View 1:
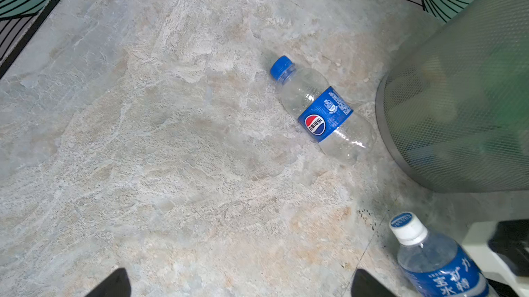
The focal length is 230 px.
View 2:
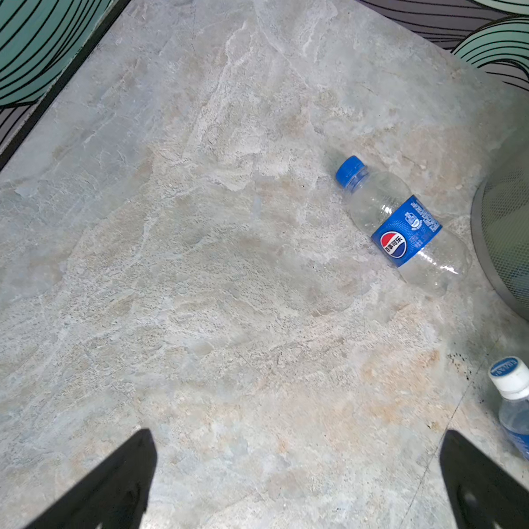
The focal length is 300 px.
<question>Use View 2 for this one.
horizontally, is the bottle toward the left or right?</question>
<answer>right</answer>
